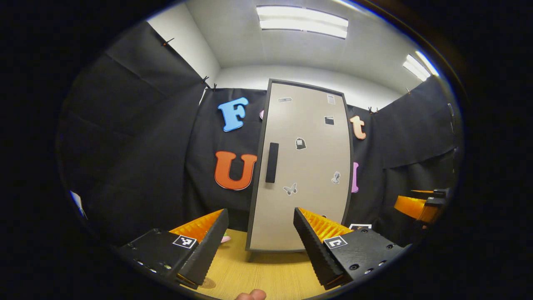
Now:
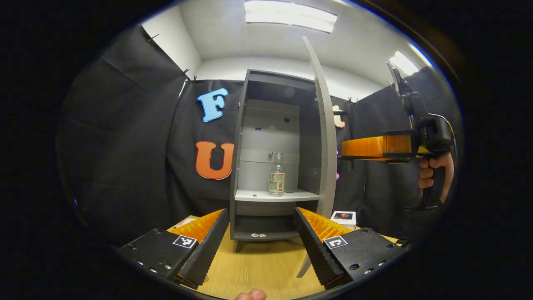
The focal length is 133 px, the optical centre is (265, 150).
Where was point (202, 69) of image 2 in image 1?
[221, 77]
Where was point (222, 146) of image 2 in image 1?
[242, 156]
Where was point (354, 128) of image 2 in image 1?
[375, 139]
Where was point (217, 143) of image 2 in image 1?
[237, 153]
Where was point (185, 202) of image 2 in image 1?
[201, 210]
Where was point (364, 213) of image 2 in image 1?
[379, 225]
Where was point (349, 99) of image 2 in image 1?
[370, 109]
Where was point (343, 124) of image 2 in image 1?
[364, 135]
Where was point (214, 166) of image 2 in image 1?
[233, 176]
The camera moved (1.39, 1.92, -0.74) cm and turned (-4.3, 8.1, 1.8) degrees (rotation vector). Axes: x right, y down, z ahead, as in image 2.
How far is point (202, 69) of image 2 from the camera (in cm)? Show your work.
Same point in image 1: (221, 77)
Lens distortion: too large to triangulate
Depth by eye ~ 153.9 cm
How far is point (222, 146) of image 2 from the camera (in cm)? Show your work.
Same point in image 1: (242, 156)
Lens distortion: small
With the camera's turn undone = (242, 156) rotated by (4.3, -8.1, -1.8) degrees = (222, 147)
Parallax in y = 147 - 146 = 1 px, too small to triangulate
Depth by eye ~ 91.5 cm
